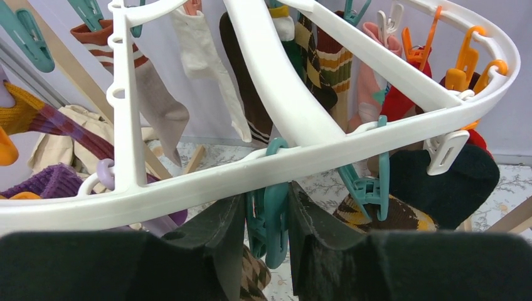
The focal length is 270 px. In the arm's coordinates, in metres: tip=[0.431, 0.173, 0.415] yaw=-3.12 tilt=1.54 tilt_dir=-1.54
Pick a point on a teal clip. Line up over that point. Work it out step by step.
Teal clip: pixel (275, 229)
Spot straight below the gripper: (267, 186)
Gap right in the image ~ 0.005 m
Gap up in the image ~ -0.027 m
Image right, in the arm's axes = (cos(yaw), sin(yaw)) = (cos(-3.12), sin(-3.12)) = (-1.000, -0.022)
Image up, in the arm's axes = (-sin(yaw), cos(yaw)) = (0.022, -1.000)
Move = gap right * image right + gap up * image up = 0.005 * (-1.000, -0.022) + (-0.027) * (0.022, -1.000) = (-0.006, 0.027) m
Goal = tip + move = (0.431, 0.173) + (-0.006, 0.027) = (0.425, 0.200) m
Length of the move = sqrt((-0.006)**2 + 0.027**2) = 0.028 m
Lined up to begin with (within 0.02 m)? 0.028 >= 0.02, so no
